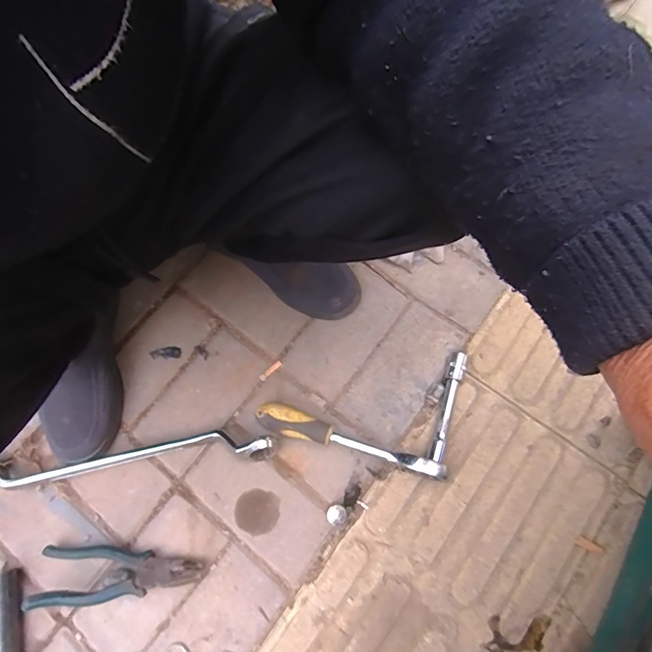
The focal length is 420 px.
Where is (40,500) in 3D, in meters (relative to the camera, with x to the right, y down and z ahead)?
(-0.373, 0.227, 0.546)

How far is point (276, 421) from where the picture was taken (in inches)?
21.39

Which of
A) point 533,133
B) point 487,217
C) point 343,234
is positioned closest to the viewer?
point 533,133

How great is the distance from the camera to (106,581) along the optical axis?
19.75 inches

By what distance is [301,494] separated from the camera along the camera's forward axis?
53.7 centimetres

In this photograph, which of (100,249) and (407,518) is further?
(407,518)

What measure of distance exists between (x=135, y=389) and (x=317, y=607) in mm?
368

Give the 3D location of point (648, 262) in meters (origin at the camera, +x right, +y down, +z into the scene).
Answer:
(0.088, -0.017, 0.114)

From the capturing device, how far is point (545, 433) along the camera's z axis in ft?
1.80

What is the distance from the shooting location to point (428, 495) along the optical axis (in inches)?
20.93

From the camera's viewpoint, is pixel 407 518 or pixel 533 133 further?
pixel 407 518

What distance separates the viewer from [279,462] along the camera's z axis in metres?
0.55

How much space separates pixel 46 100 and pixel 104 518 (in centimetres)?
53.4

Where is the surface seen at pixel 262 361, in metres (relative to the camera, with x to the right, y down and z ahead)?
(-0.089, 0.050, 0.593)

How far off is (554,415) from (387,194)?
44.4 centimetres

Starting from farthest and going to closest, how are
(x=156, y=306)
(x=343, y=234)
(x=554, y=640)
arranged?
(x=156, y=306) > (x=554, y=640) > (x=343, y=234)

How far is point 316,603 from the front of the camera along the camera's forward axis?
49.6cm

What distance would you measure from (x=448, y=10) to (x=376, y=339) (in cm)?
45.5

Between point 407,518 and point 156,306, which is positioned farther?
point 156,306

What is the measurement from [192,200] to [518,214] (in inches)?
10.87

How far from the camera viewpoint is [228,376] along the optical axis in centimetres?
59.0

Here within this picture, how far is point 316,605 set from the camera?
0.49 metres

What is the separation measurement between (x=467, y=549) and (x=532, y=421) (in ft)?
0.60
